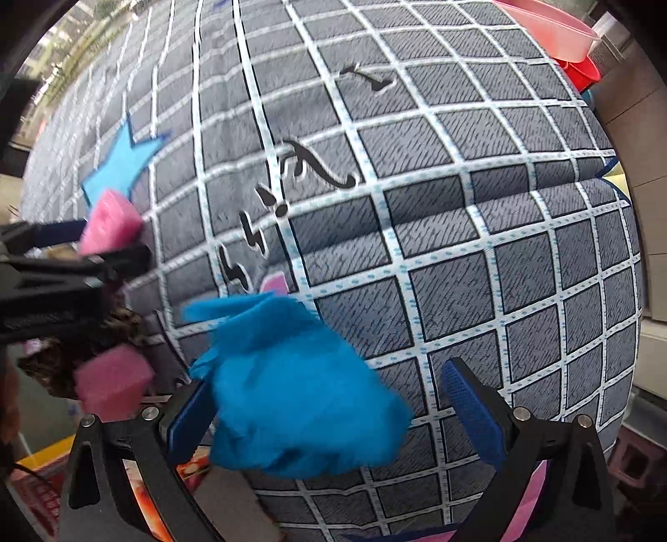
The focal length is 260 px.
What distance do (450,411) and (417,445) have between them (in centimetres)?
2.6

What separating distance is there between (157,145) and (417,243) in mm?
176

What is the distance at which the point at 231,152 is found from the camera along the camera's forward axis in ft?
0.383

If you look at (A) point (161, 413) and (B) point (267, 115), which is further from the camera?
(B) point (267, 115)

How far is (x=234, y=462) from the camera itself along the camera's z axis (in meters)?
0.085

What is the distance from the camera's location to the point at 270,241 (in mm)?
114

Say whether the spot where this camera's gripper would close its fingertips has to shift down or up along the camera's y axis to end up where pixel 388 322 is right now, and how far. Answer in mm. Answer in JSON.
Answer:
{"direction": "up", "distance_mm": 20}

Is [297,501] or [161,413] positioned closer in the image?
[161,413]

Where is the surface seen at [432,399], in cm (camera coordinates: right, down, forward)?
(4.6, 5.6, 11.0)

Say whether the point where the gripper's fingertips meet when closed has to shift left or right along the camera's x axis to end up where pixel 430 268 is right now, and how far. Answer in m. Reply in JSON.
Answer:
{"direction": "right", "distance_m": 0.040}

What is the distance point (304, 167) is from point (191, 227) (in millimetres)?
68

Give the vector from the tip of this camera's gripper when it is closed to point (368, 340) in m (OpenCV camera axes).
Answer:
(0.013, -0.012, -0.017)

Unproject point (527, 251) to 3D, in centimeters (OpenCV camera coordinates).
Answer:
(9.4, -1.6, 9.9)

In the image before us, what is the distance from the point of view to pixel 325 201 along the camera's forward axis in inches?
4.33

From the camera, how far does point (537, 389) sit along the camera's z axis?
0.332 ft

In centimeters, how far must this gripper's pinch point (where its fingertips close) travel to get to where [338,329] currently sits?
2.2

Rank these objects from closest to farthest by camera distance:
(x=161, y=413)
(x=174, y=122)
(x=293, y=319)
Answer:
(x=161, y=413), (x=293, y=319), (x=174, y=122)

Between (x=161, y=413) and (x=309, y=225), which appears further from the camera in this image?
(x=309, y=225)

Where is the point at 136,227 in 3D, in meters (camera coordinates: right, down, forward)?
(-0.127, -0.036, 0.124)

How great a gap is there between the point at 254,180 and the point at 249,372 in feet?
0.292

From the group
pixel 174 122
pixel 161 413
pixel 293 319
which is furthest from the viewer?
pixel 174 122

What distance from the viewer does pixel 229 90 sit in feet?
0.380

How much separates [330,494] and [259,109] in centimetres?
22.8

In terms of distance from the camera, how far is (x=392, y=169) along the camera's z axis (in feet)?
0.346

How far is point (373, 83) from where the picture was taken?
0.106m

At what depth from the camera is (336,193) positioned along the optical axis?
10.9 centimetres
